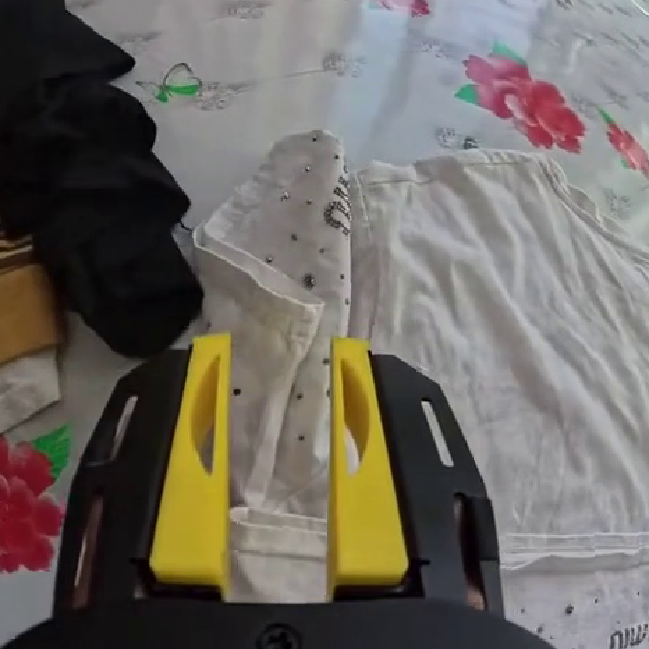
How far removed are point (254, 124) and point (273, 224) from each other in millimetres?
114

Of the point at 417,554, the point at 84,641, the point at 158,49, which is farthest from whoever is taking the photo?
the point at 158,49

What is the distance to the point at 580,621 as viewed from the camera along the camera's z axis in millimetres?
208

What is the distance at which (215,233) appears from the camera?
228 millimetres

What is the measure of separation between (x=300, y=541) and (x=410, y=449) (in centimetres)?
14.0

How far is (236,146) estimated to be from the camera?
271 millimetres

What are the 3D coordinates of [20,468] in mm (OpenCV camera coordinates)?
(-182, 86, 180)

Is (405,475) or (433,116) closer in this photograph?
(405,475)

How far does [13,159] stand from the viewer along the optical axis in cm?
19.3

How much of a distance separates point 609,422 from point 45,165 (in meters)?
0.446

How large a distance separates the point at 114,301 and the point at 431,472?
7.40 inches

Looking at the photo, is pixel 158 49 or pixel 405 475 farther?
pixel 158 49

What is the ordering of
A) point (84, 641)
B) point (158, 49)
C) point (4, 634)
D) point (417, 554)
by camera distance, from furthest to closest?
point (158, 49)
point (4, 634)
point (417, 554)
point (84, 641)

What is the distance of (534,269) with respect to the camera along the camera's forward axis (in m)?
0.283

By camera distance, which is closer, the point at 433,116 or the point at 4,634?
the point at 4,634

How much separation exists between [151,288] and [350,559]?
0.615ft

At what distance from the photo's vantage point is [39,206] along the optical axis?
19.8cm

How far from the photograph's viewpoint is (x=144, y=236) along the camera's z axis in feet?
0.703

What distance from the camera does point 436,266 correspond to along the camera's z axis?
0.259m

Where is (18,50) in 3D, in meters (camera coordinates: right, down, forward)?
(-0.230, -0.219, 0.200)

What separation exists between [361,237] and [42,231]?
7.95 inches

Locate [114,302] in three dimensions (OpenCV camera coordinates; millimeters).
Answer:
(-116, -13, 198)

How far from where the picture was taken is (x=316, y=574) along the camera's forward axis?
187 millimetres
